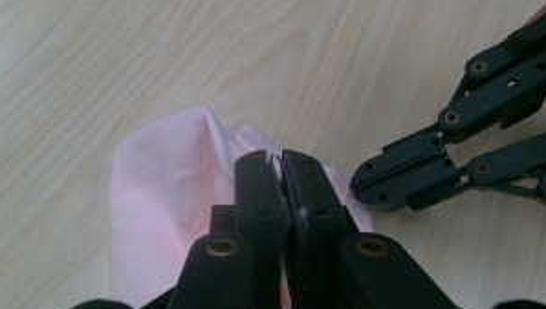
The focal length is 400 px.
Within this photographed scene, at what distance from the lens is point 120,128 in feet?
0.59

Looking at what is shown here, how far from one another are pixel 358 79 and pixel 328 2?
2.33 inches

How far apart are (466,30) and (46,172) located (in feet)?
0.84

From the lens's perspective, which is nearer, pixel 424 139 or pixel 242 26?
pixel 424 139

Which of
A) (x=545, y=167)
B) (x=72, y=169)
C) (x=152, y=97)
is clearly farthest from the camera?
(x=152, y=97)

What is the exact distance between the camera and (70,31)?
199 millimetres

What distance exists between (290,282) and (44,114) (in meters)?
0.15

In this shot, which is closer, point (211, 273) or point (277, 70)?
point (211, 273)

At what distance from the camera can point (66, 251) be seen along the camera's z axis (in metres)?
0.15

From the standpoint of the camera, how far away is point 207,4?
22.7cm

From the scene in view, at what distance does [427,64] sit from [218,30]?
0.400 ft

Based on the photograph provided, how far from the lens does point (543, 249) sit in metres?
0.20

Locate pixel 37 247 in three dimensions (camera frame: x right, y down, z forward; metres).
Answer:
(-0.094, 0.037, 0.149)

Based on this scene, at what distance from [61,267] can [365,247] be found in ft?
0.42

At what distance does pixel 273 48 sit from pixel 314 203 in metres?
0.15

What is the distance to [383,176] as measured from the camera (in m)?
0.16

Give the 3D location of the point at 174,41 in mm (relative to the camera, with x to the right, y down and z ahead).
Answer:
(-53, -61, 209)

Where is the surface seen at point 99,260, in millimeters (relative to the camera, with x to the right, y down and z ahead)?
(-69, 42, 152)

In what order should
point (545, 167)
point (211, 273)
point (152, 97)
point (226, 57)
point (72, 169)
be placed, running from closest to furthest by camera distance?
point (211, 273) → point (545, 167) → point (72, 169) → point (152, 97) → point (226, 57)

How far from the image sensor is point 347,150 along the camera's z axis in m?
0.20

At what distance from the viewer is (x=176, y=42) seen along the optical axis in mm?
209

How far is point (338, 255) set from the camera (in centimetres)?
7.3

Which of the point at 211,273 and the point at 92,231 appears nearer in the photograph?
the point at 211,273
